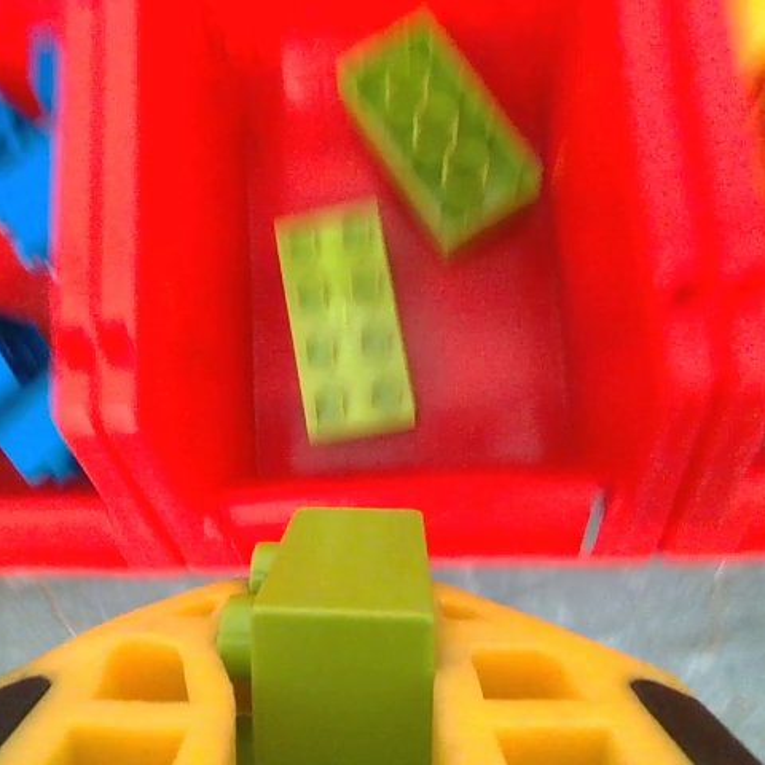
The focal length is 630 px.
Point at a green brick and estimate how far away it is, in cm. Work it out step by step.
Position in the image: (343, 604)
Opposite edges: (252, 636), (434, 636)
Span in pixels = 434 - 252 = 182 px
Physical span ≈ 1.8 cm
Depth = focal length * physical span / span in pixels = 630 * 1.8 / 182 = 6.2 cm
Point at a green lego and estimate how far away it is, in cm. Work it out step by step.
Position in the image: (337, 278)
Opposite edges: (292, 330), (396, 313)
Span in pixels = sqrt((396 - 292)^2 + (330 - 313)^2) = 105 px
Physical span ≈ 3.0 cm
Depth = focal length * physical span / span in pixels = 630 * 3.0 / 105 = 18.0 cm
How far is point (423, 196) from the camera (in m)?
0.180
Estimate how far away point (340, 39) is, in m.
0.203
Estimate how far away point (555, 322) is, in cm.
18.9
